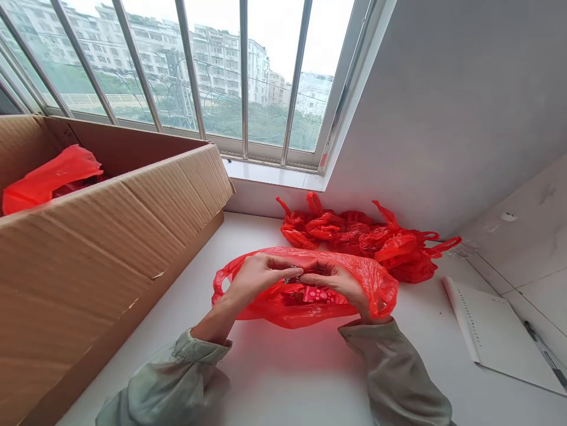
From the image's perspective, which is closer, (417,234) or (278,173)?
(417,234)

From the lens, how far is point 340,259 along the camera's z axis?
303 mm

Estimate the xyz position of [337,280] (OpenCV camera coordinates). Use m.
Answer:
(0.084, 0.138, 0.278)

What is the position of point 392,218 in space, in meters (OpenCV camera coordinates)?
(0.278, 0.019, 0.435)

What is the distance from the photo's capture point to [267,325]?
317 millimetres

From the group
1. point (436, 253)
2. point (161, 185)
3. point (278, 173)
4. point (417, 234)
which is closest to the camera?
point (161, 185)

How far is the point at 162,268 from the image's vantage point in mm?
282

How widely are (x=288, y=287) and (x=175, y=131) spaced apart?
0.738 meters

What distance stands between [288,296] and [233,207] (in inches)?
15.81

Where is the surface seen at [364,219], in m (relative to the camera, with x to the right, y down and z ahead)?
(0.249, 0.026, 0.539)

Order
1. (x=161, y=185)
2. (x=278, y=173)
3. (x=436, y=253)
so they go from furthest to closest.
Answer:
1. (x=278, y=173)
2. (x=436, y=253)
3. (x=161, y=185)

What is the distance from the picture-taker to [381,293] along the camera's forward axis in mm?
278

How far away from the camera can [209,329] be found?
8.94 inches

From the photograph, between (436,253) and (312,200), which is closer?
(436,253)

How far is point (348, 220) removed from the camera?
0.546 m

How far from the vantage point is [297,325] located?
27.8cm

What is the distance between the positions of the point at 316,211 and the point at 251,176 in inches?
12.55

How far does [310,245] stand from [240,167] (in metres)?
0.439

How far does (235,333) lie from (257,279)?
170 mm

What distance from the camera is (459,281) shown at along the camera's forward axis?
0.521 meters

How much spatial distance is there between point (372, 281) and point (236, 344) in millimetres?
264

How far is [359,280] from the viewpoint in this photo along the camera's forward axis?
0.851 ft
